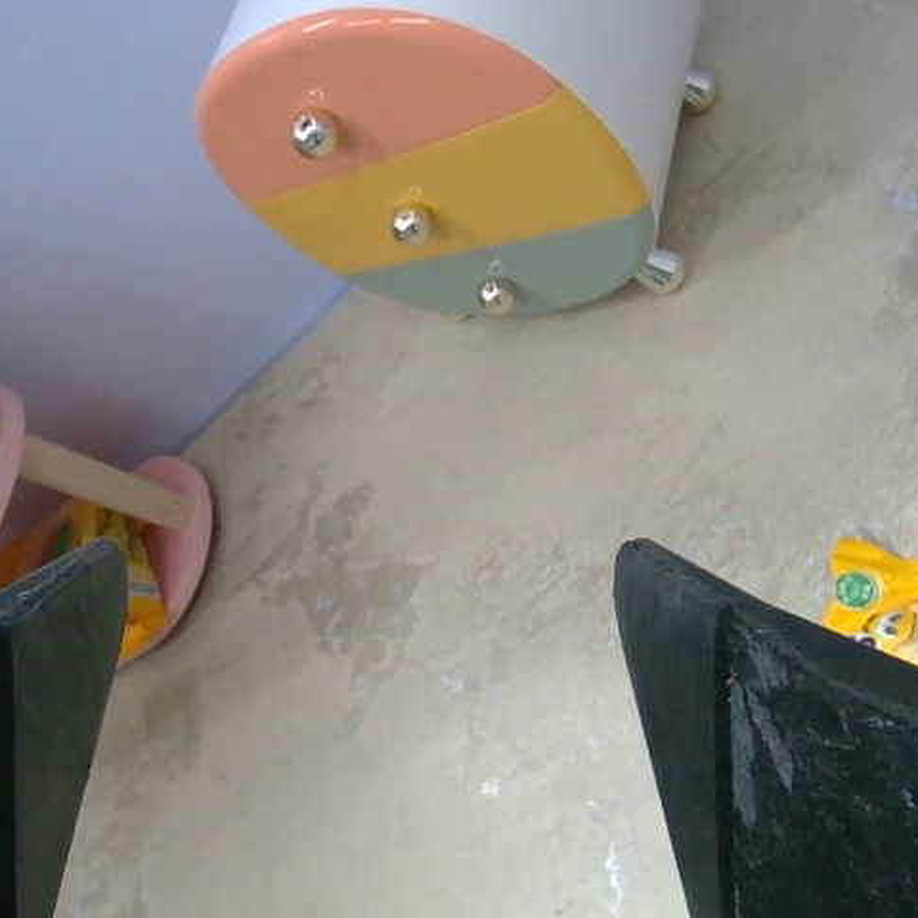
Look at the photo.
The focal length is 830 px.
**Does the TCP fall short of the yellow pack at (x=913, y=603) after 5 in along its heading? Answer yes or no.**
No.

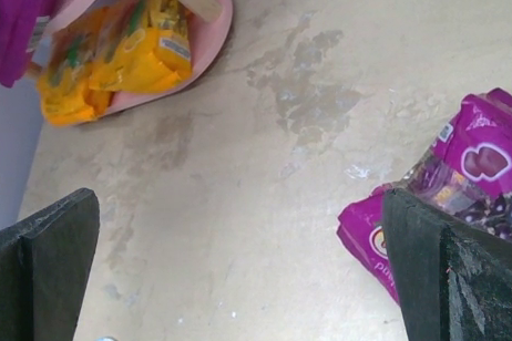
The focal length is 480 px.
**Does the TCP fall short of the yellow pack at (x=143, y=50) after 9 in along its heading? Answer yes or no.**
Yes.

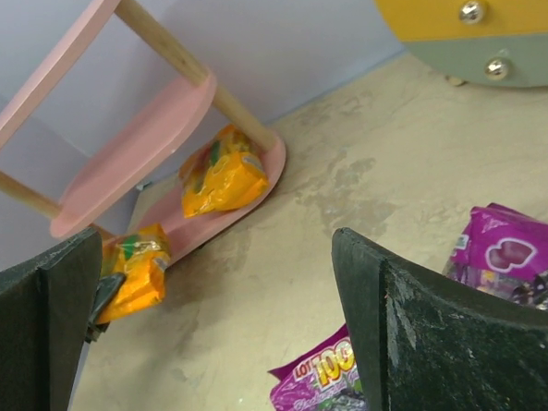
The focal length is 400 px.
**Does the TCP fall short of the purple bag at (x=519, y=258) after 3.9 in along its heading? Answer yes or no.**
No.

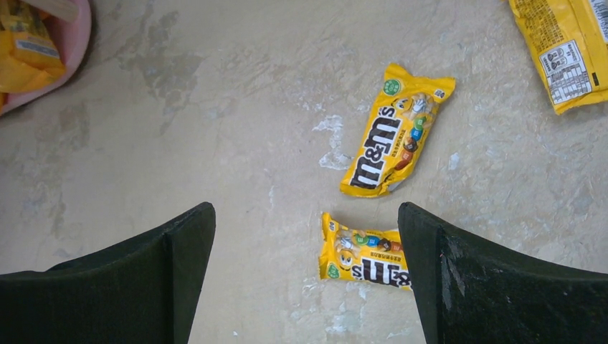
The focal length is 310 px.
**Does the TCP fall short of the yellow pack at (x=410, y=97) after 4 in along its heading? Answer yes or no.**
Yes.

